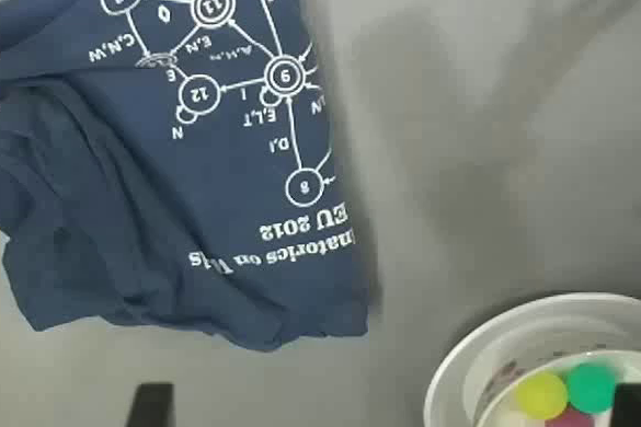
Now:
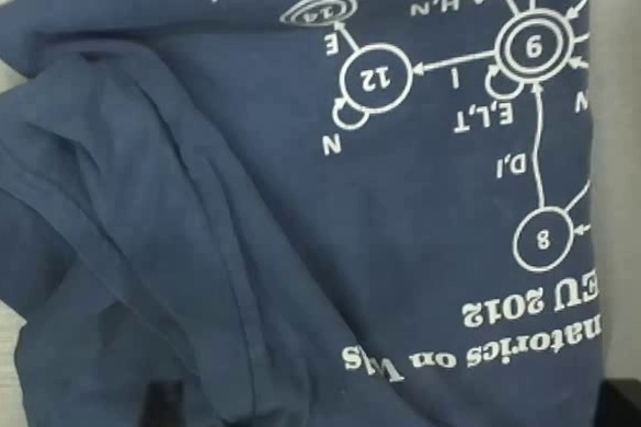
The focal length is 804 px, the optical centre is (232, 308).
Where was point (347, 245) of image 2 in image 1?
[191, 192]
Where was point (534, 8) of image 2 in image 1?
[281, 54]
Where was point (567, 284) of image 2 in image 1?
[323, 213]
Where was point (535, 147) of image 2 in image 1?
[292, 134]
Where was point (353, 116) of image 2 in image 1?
[188, 116]
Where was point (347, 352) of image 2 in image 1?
[192, 255]
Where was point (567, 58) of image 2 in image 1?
[303, 83]
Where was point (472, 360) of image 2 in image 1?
[271, 260]
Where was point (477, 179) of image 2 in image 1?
[259, 152]
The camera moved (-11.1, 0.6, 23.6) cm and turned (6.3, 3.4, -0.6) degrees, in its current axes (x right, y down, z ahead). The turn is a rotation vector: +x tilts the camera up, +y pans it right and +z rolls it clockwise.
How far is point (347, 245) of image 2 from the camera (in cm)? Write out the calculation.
Same point in image 1: (191, 192)
Lens distortion: small
Corrected for the turn = (191, 192) rotated by (-6.3, -3.4, 0.6) degrees = (144, 280)
Parallax in x = 144 - 347 = -203 px
Pixels from centre = 144 - 232 = -88 px
Depth = (focal length · move right - pixels from centre · move ahead) / parallax = (804 · (-11.1) - (-88) · 23.6) / (-203) = (-8924.4 - (-2076.8)) / (-203) = -6847.6 / (-203) = 33.7 cm
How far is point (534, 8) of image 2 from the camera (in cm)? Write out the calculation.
Same point in image 1: (281, 54)
Lens distortion: small
Corrected for the turn = (281, 54) rotated by (-6.3, -3.4, 0.6) degrees = (235, 149)
Parallax in x = 235 - 534 = -299 px
Pixels from centre = 235 - 232 = 3 px
Depth = (focal length · move right - pixels from centre · move ahead) / parallax = (804 · (-11.1) - 3 · 23.6) / (-299) = (-8924.4 - 70.8) / (-299) = -8995.2 / (-299) = 30.1 cm
